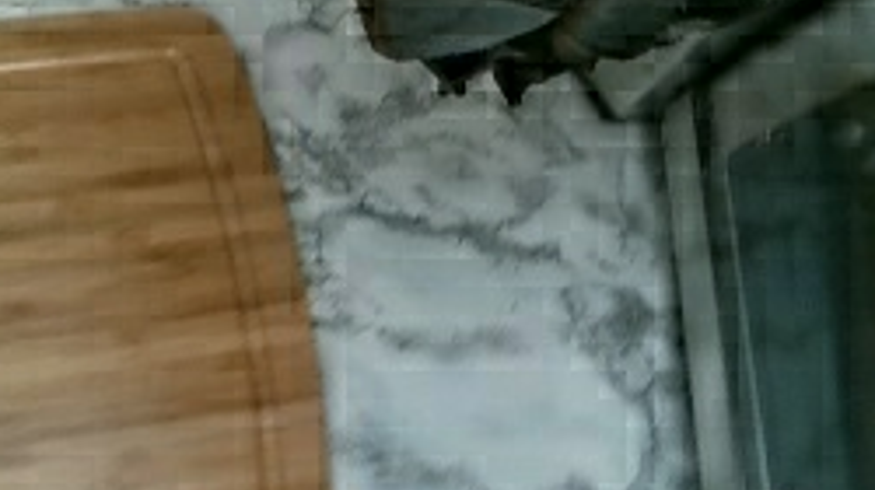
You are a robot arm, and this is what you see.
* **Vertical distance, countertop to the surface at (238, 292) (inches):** 0.7
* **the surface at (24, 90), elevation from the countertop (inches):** 0.7
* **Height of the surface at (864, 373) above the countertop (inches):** 2.4
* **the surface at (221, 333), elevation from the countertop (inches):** 0.7
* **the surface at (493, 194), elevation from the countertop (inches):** 0.0
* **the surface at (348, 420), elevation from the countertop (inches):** 0.0
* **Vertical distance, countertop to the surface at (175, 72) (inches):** 0.7
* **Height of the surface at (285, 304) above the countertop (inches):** 0.7
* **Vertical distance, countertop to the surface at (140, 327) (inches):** 0.7
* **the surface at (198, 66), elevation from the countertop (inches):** 0.7
